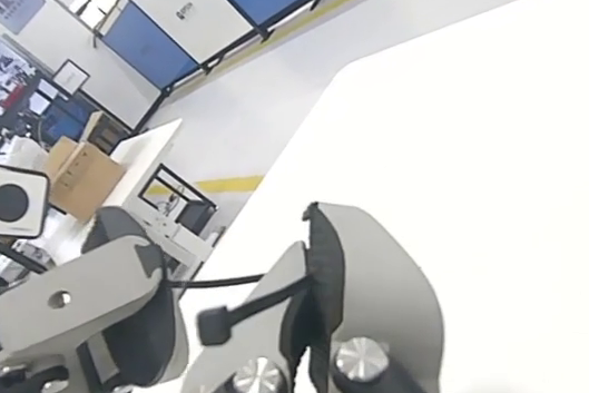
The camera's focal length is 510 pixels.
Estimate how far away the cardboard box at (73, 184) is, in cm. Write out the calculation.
Real size ≈ 23.1 cm
Edge pixels: (59, 208), (95, 147)
Size in pixels = √((95 − 59)² + (208 − 147)²) = 71 px
Distance from the camera = focal length × real size ÷ size in pixels = 510 × 23.1 ÷ 71 = 165.9 cm
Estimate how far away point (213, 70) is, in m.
4.38
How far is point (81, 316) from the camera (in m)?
0.16
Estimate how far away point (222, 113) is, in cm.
349.3
